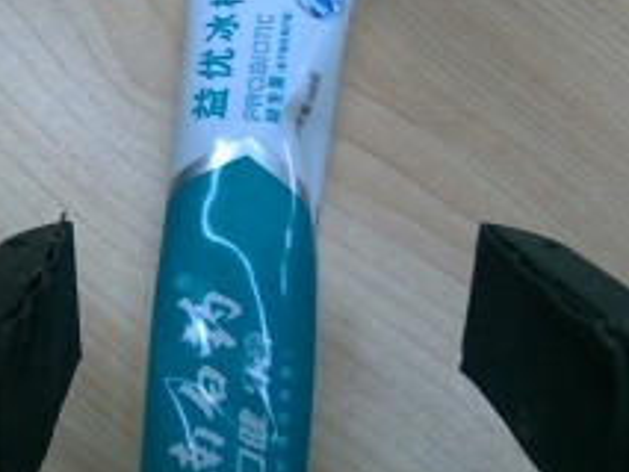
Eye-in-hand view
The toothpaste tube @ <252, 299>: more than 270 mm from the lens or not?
No
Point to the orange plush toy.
I don't see the orange plush toy anywhere in the frame.
